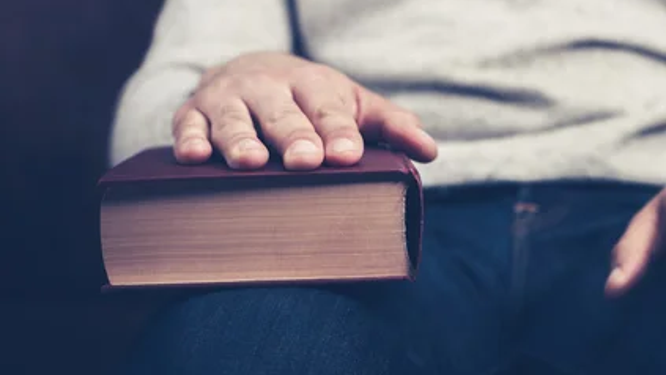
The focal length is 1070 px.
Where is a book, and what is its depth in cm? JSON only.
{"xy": [259, 222], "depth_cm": 51.5}
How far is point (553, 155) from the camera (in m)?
0.686
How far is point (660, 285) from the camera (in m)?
0.574
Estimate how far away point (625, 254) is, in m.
0.559
